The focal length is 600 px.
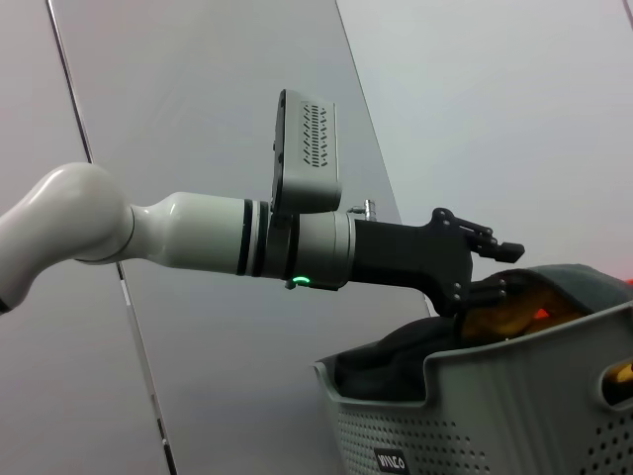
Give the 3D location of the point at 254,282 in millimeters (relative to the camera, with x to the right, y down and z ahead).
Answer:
(-92, 58, 801)

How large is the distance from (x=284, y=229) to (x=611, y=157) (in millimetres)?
381

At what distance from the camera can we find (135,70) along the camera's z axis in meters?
0.781

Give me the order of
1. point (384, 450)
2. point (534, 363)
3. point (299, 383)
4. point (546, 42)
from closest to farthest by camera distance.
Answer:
point (534, 363) < point (384, 450) < point (546, 42) < point (299, 383)

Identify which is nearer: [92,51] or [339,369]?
[339,369]

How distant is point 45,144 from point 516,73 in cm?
56.1

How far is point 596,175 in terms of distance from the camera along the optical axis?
0.620 metres

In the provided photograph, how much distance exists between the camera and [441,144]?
32.23 inches

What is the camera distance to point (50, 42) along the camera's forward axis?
73.7 centimetres

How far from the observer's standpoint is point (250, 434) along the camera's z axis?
0.755m

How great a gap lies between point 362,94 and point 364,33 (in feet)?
0.295

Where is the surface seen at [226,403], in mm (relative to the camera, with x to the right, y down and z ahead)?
(-121, 204, 750)

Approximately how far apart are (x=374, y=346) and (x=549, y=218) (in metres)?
0.249

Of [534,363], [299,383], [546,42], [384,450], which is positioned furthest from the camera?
[299,383]

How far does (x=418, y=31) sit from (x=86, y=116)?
1.458 feet

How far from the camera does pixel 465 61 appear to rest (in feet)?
2.485

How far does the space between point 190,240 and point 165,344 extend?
0.374 m

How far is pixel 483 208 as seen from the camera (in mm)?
762

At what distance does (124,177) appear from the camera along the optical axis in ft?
2.491

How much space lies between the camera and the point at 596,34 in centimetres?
60.6

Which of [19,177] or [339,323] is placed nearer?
[19,177]

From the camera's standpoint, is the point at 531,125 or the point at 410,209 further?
the point at 410,209

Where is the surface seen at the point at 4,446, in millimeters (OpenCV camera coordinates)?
(-341, 222, 646)
